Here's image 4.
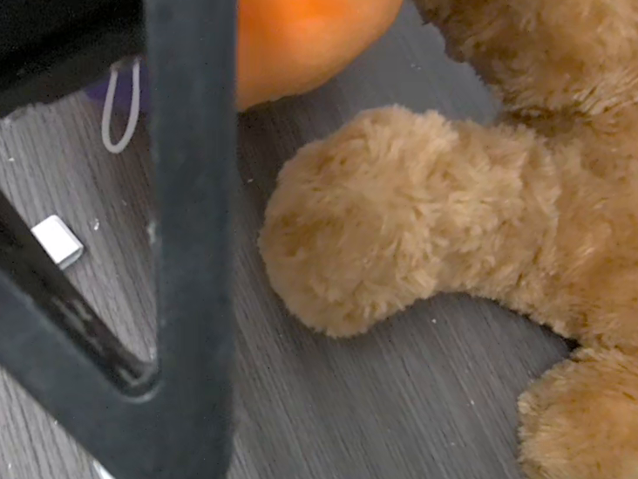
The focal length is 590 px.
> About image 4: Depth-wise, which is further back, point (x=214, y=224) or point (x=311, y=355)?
Point (x=311, y=355).
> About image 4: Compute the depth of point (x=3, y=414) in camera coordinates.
About 164 mm.
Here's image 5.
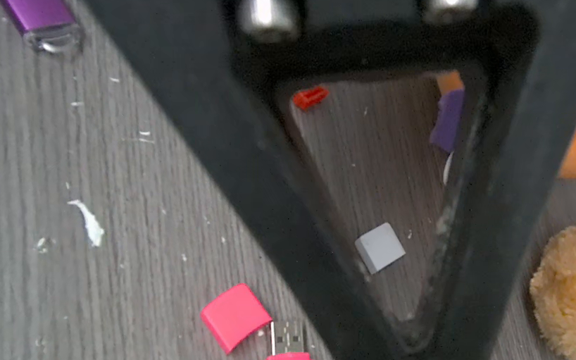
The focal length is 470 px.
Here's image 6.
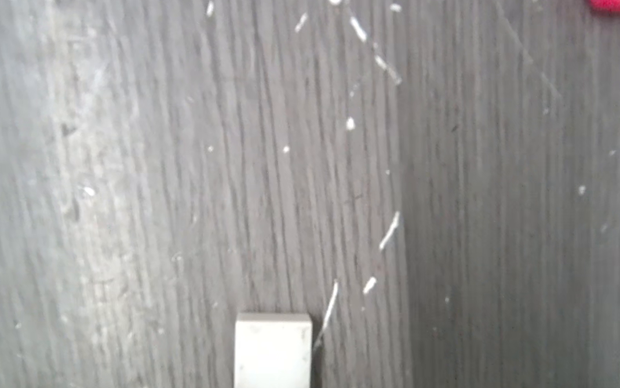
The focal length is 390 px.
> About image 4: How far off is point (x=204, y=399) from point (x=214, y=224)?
About 21 mm.
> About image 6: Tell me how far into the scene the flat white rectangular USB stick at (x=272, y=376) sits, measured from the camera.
About 85 mm.
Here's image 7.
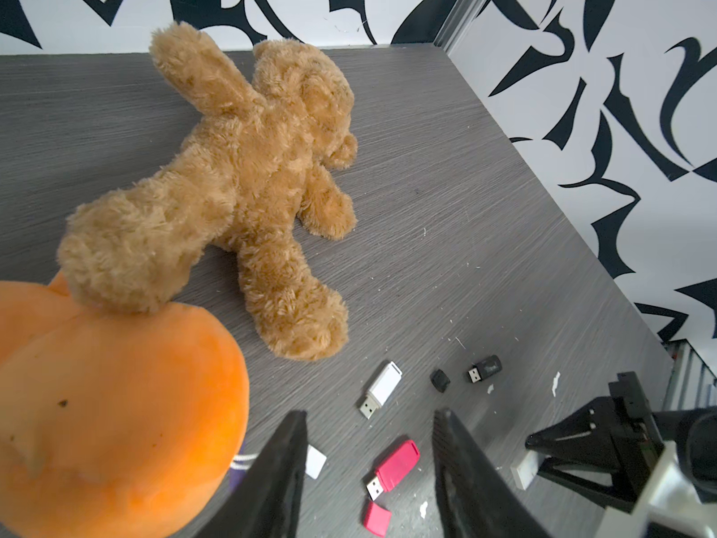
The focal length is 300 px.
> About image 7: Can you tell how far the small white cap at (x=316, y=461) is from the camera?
About 246 mm.
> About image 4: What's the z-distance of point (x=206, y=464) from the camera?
About 73 mm.
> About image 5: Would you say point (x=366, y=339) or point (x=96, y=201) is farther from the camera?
Point (x=96, y=201).
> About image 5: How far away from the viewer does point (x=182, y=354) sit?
About 170 mm.
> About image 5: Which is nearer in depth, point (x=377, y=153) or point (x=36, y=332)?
Point (x=36, y=332).
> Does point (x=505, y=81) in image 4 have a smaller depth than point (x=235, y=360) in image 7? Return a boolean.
False
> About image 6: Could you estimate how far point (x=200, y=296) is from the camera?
About 90 mm.
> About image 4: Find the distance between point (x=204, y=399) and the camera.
About 71 mm.
